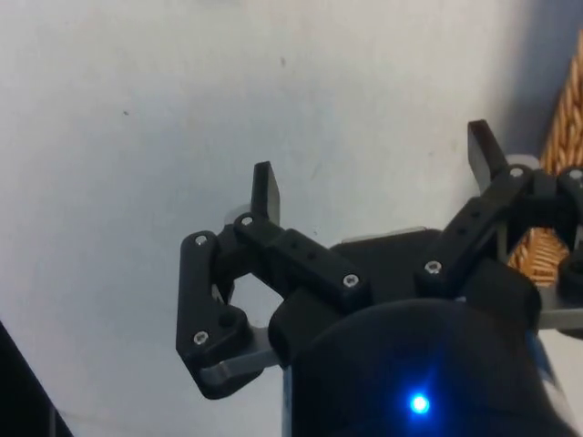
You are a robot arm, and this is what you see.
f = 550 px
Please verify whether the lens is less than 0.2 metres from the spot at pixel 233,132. nope
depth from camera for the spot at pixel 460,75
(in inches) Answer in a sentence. The range from the camera to the spot at pixel 460,75 is 14.3 inches.
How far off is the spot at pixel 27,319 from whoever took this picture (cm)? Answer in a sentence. Relative to the camera, the spot at pixel 27,319 sits at a depth of 50.1 centimetres.
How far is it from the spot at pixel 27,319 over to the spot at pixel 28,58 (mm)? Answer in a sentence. From the spot at pixel 27,319 to the spot at pixel 28,58 it is 249 millimetres.
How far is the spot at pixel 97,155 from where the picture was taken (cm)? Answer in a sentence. The z-distance from the camera to the spot at pixel 97,155 is 39.9 centimetres.
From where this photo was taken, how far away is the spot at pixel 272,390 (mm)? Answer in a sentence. Relative to the camera, the spot at pixel 272,390 sits at a depth of 566 millimetres.
